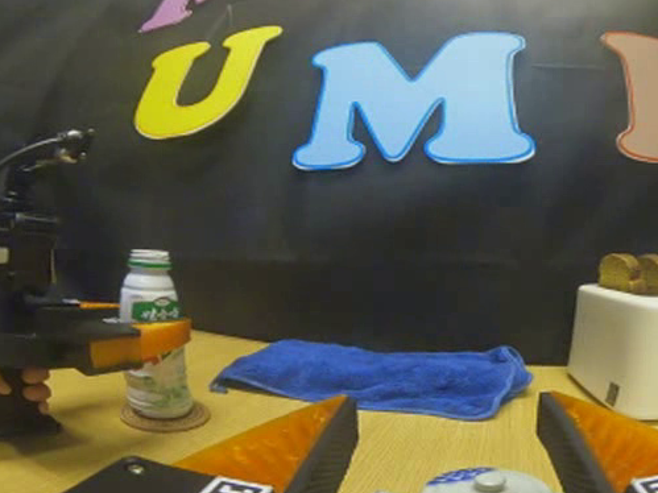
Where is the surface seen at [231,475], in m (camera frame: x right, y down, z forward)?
(-0.027, 0.063, 0.092)

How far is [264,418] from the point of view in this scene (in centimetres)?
39.0

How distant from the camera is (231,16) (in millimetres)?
814

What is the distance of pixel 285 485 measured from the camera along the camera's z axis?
0.09 metres

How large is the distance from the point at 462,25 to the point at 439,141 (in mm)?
247

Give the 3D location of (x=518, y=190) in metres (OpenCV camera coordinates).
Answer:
(0.256, -0.092, 0.549)

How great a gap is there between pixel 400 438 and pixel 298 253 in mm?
395

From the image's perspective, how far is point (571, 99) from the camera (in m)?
0.52

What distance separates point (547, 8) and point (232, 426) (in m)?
0.80

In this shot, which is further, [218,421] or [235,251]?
[235,251]

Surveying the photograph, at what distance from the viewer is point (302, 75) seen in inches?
27.41

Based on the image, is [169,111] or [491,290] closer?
[491,290]

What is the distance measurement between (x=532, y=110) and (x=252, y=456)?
0.61 meters

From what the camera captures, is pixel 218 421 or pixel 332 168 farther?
pixel 332 168

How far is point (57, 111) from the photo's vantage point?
0.87 meters

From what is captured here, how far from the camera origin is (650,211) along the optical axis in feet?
1.58

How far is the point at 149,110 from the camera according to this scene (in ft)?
2.73
